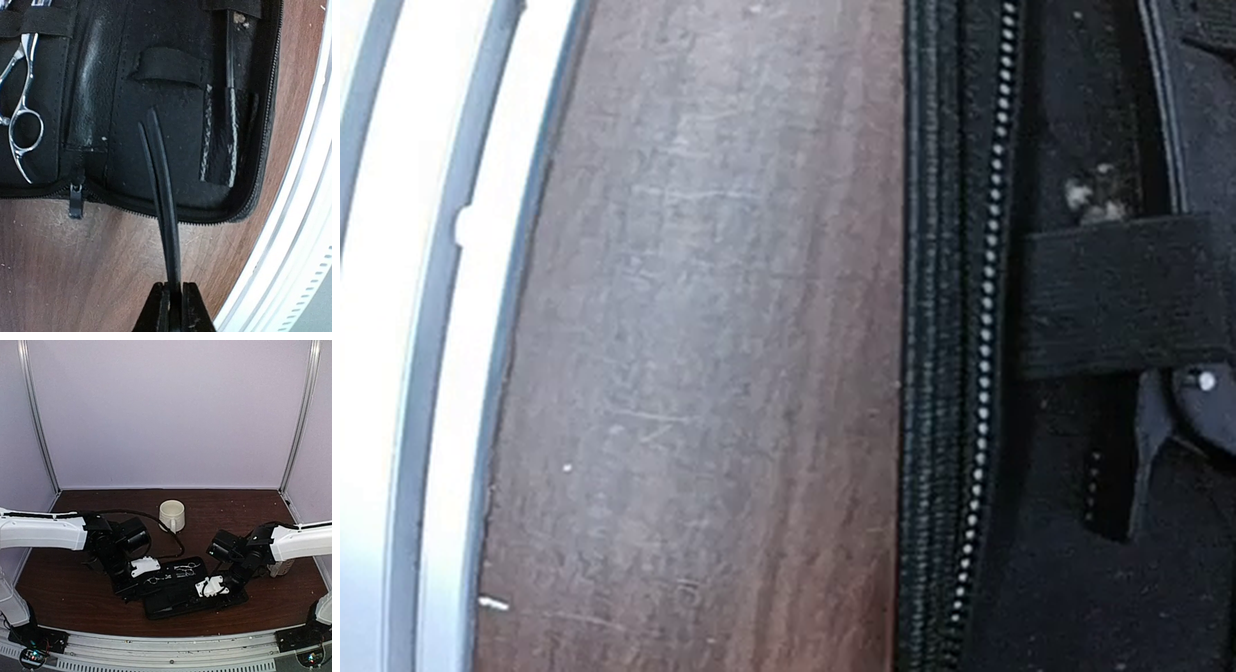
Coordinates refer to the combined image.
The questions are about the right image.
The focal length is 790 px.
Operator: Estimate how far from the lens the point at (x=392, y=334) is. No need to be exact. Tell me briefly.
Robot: Roughly 0.14 m.
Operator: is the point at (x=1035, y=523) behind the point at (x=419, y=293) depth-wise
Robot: no
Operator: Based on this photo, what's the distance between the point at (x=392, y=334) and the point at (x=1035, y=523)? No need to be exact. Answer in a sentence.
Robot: It comes to 0.12 m.
